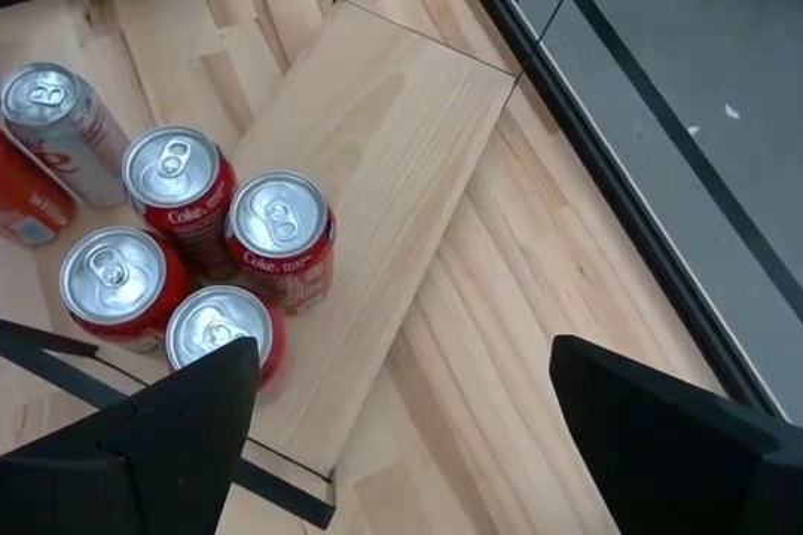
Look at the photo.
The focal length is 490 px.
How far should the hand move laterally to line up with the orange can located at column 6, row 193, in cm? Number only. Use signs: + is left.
27.9
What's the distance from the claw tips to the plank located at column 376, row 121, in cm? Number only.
37.2
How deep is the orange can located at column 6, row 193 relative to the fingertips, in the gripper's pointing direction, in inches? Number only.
10.2
